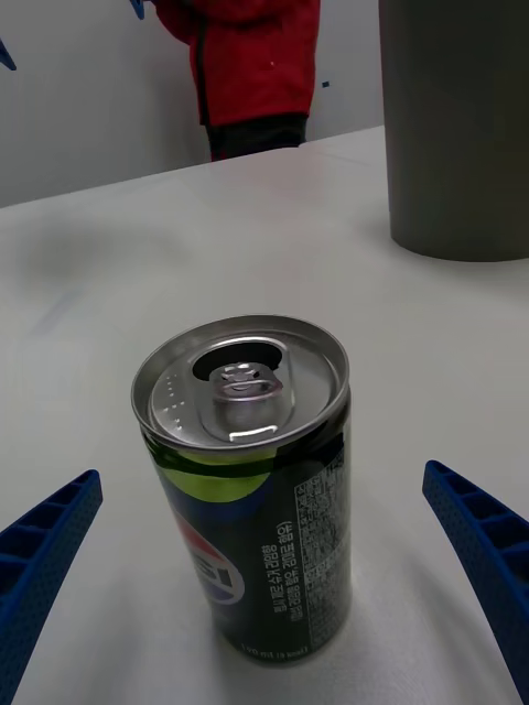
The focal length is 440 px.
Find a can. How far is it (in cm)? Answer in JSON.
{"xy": [250, 446], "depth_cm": 8.3}
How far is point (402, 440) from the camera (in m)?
0.210
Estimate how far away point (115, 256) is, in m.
0.464
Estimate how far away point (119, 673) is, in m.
0.134
